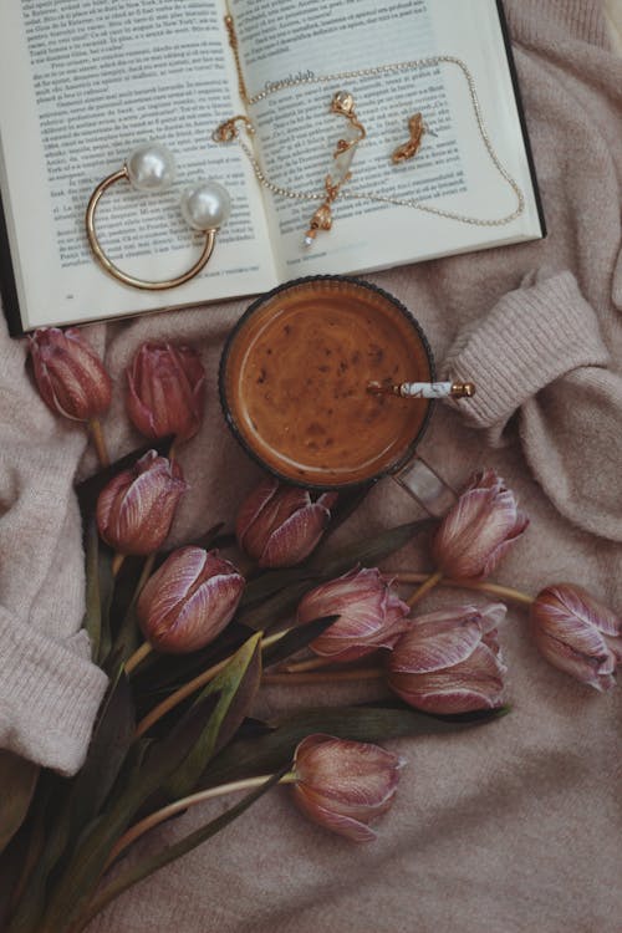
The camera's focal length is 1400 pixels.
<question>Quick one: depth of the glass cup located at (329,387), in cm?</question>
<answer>roughly 61.2 cm</answer>
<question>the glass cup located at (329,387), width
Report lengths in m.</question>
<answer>roughly 0.092 m</answer>
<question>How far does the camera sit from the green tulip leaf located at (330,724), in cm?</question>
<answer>roughly 57.5 cm</answer>
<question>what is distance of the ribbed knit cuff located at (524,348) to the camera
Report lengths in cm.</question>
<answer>roughly 61.3 cm</answer>
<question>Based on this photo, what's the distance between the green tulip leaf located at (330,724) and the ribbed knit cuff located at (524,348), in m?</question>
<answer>roughly 0.183 m</answer>
